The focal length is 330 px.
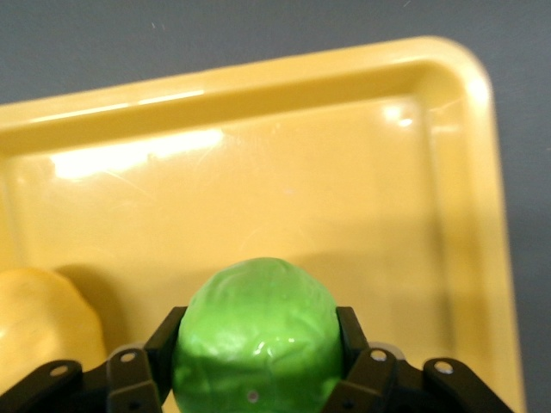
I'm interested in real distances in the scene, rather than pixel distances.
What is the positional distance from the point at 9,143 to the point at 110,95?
3.27 inches

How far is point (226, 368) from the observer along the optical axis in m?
0.117

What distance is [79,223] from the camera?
22.3cm

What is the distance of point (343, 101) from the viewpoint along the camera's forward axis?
0.211 meters

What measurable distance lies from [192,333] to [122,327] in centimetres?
13.1

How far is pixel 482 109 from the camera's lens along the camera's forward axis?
0.182 metres

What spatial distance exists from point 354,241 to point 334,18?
143mm

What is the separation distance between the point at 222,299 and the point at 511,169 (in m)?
0.200

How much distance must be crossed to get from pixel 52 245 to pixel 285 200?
0.161 m

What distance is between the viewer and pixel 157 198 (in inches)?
8.67

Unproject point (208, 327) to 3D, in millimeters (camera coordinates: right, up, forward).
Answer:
(-26, -45, 124)

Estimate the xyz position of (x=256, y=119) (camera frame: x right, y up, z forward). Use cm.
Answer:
(-1.4, 5.7, 21.5)

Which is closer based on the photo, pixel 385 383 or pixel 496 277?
pixel 385 383

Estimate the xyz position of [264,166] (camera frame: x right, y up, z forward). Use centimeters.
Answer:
(-0.8, 2.7, 21.7)

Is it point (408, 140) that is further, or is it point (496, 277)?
point (408, 140)

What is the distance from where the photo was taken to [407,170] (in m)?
0.212

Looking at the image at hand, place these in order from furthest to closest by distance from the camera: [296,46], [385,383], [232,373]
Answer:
[296,46]
[232,373]
[385,383]

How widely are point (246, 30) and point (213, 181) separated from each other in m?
0.098

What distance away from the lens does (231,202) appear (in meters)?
0.219

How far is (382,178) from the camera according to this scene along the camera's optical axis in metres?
0.214

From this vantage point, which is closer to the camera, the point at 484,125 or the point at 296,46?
the point at 484,125

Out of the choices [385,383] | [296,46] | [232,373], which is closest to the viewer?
[385,383]

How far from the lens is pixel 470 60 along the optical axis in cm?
18.2
